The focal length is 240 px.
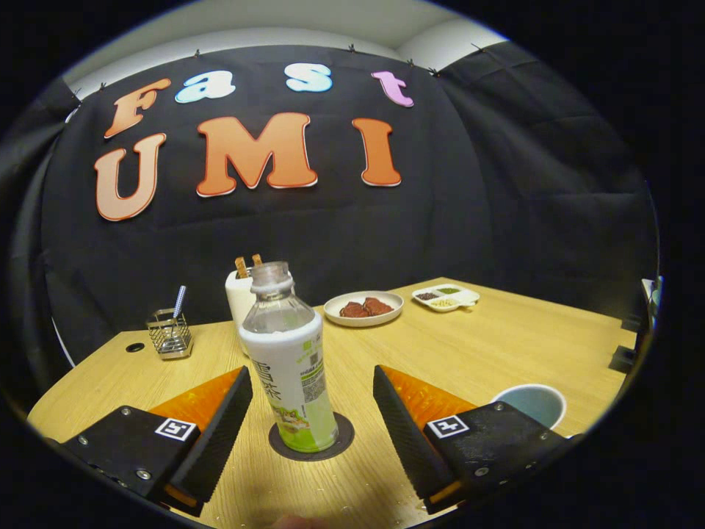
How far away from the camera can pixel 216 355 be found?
0.328 metres

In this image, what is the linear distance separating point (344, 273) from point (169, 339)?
0.493 metres

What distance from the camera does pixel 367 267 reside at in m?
0.722

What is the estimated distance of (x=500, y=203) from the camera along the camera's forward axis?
3.153 ft

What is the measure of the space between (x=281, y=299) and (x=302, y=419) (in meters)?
0.105

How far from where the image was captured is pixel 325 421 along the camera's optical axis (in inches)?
5.92

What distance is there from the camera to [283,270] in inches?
5.49

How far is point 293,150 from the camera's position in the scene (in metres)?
0.597

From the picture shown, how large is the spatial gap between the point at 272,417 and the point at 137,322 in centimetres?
60.2

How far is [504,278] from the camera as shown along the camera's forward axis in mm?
996

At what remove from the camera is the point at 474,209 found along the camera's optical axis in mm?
941

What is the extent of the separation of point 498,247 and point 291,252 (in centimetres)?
94.3

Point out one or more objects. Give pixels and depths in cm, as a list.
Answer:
- dark round coaster (344, 435): 17.7 cm
- bottle (288, 367): 12.3 cm
- white divided tray (446, 297): 53.1 cm
- table (468, 345): 33.3 cm

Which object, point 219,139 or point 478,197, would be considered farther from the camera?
point 478,197

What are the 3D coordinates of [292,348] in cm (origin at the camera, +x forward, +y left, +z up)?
(12.1, 3.2, -5.3)

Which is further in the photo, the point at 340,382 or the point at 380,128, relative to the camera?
the point at 380,128

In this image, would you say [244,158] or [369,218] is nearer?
[244,158]

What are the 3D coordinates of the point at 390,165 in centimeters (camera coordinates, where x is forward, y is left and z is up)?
(74.0, -13.7, 37.7)
